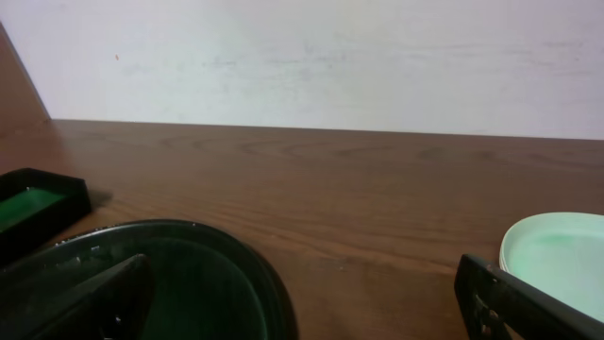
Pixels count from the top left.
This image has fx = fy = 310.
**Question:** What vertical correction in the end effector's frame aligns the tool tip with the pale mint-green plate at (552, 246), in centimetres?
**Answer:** down: 12 centimetres

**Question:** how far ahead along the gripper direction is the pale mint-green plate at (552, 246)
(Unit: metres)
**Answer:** about 0.17 metres

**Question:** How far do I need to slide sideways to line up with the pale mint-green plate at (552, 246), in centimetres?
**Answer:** right: 25 centimetres

